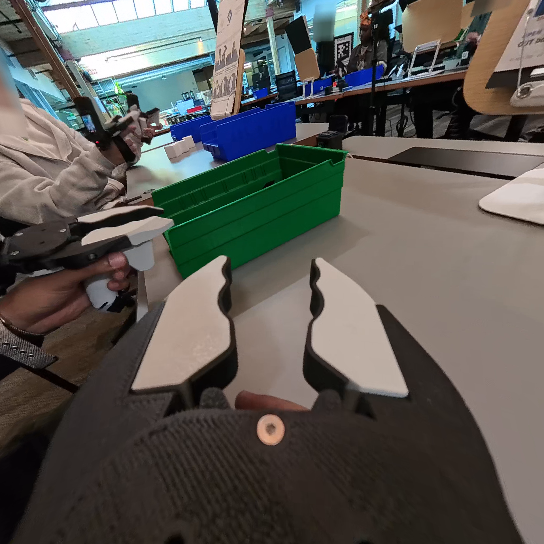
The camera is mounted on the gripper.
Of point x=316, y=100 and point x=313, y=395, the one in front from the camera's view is point x=313, y=395.
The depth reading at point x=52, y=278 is 23.3 centimeters.
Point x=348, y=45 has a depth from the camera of 281.7 centimeters.
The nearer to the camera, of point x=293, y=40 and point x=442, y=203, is point x=442, y=203.
